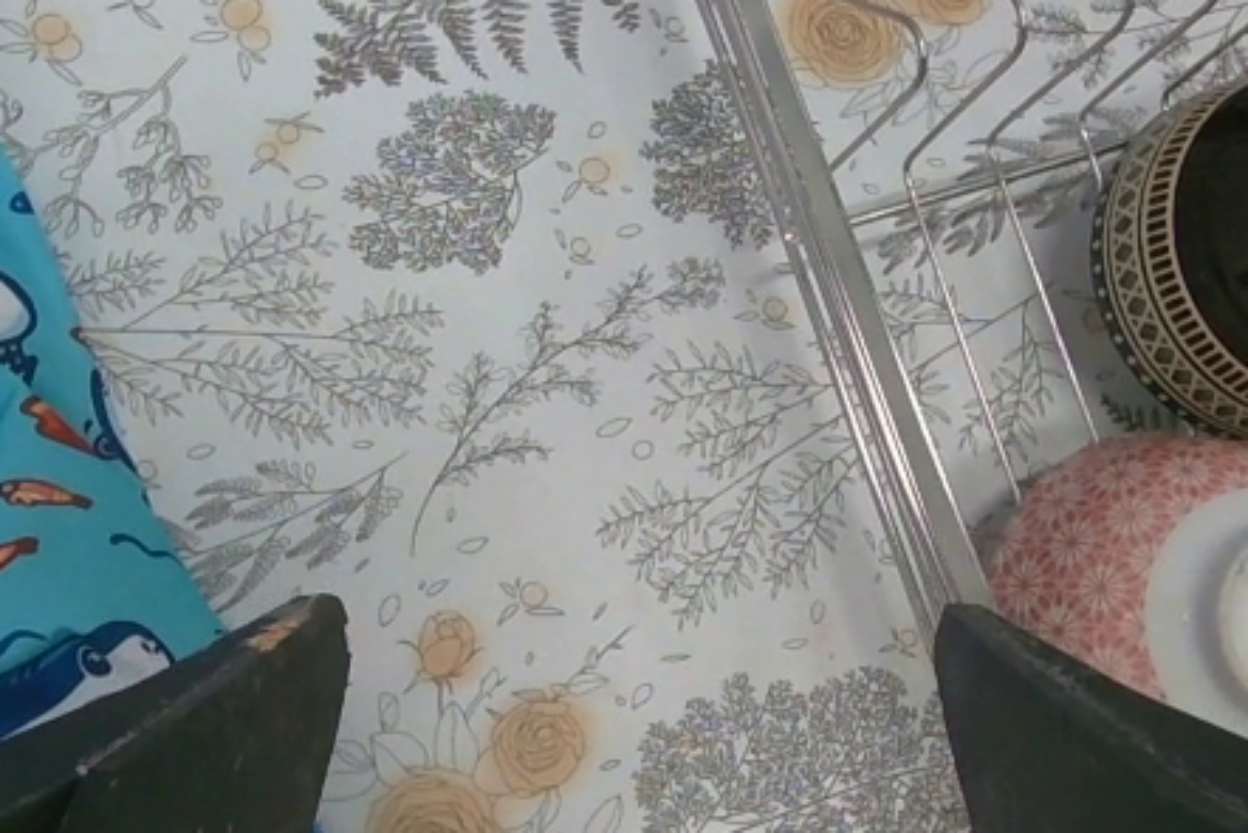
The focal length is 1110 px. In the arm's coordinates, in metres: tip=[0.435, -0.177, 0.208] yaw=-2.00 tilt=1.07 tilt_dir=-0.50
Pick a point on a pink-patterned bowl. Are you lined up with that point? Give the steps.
Pink-patterned bowl: pixel (1190, 566)
Spot straight below the gripper: (569, 667)
Gap right in the image ≈ 0.152 m
Gap up in the image ≈ 0.024 m
Image right, in the arm's axes = (cos(yaw), sin(yaw)) = (cos(-2.00), sin(-2.00)) = (-0.416, -0.909)
Image up, in the arm's axes = (-sin(yaw), cos(yaw)) = (0.909, -0.416)
Move = gap right × image right + gap up × image up = 0.152 × (-0.416, -0.909) + 0.024 × (0.909, -0.416) = (-0.041, -0.148) m
New position = tip + move = (0.435, -0.177) + (-0.041, -0.148) = (0.394, -0.325) m
Distance to move = √((-0.041)² + (-0.148)²) = 0.154 m
Lined up (within 0.02 m)? 0.154 ≥ 0.02, so no
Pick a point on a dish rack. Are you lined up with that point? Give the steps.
Dish rack: pixel (950, 1)
Spot straight below the gripper: (569, 667)
Gap right in the image ≈ 0.123 m
Gap up in the image ≈ 0.224 m
Image right, in the arm's axes = (cos(yaw), sin(yaw)) = (cos(-2.00), sin(-2.00)) = (-0.416, -0.909)
Image up, in the arm's axes = (-sin(yaw), cos(yaw)) = (0.909, -0.416)
Move = gap right × image right + gap up × image up = 0.123 × (-0.416, -0.909) + 0.224 × (0.909, -0.416) = (0.152, -0.205) m
New position = tip + move = (0.435, -0.177) + (0.152, -0.205) = (0.587, -0.382) m
Distance to move = √(0.152² + (-0.205)²) = 0.255 m
Lined up (within 0.02 m)? 0.255 ≥ 0.02, so no
